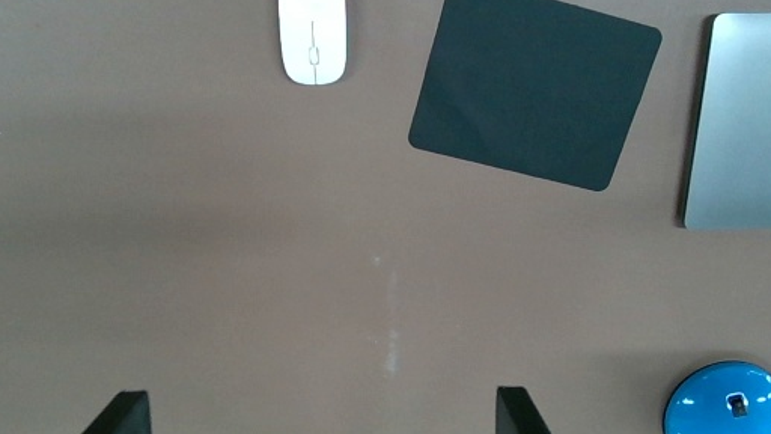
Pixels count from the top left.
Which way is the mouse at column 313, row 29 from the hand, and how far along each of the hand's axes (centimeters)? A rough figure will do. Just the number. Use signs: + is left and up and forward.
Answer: [+3, +16, +37]
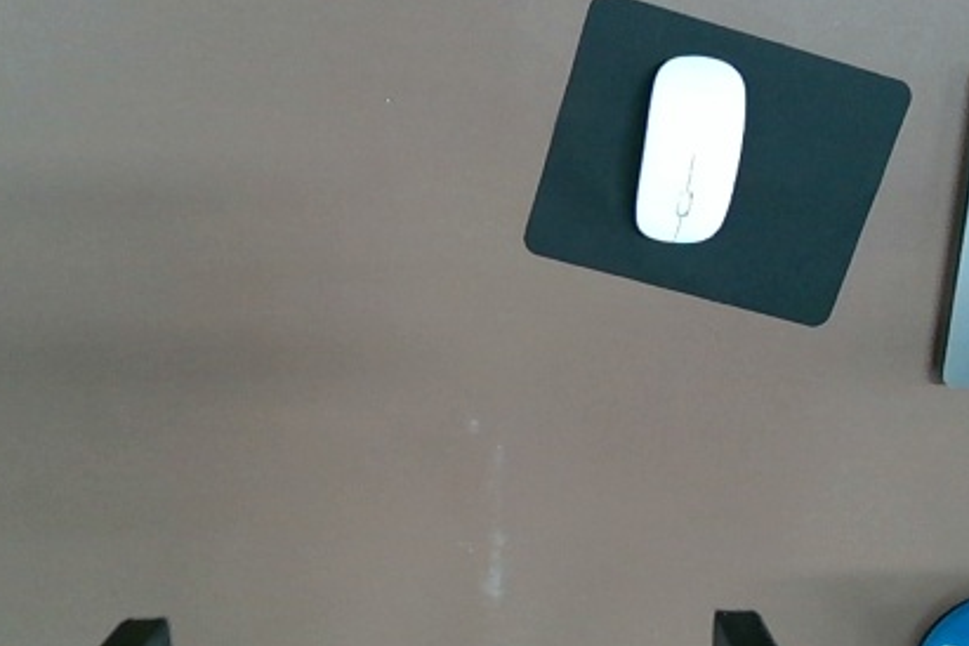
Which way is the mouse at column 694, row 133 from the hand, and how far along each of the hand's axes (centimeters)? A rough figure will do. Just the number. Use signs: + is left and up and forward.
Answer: [-12, +12, +39]
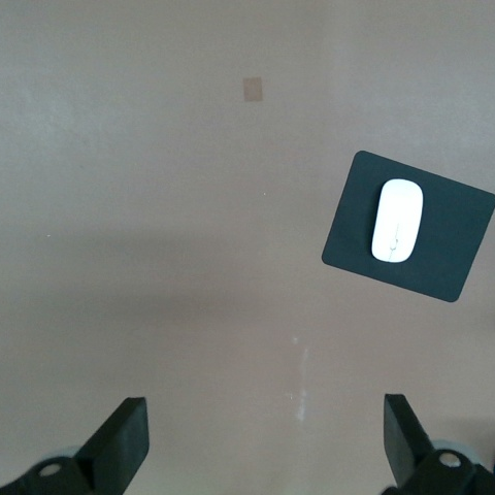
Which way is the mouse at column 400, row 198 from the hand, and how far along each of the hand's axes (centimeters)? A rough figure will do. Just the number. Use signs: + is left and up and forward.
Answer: [-15, +10, +37]
